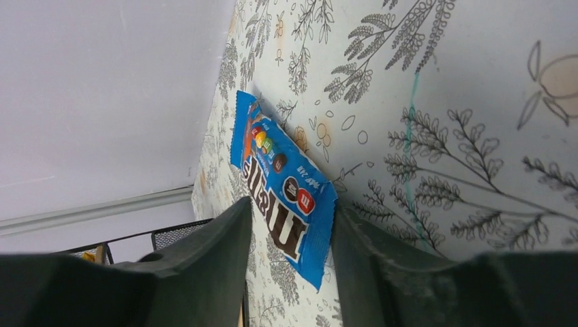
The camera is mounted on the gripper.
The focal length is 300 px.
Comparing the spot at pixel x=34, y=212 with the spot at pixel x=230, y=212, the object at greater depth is the spot at pixel x=34, y=212.
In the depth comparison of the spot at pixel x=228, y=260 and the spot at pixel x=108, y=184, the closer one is the spot at pixel x=228, y=260.
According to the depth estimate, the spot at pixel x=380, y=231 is 9.5 centimetres from the camera.
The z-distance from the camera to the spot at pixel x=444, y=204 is 9.4 centimetres.
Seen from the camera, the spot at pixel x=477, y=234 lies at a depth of 8.6 centimetres.
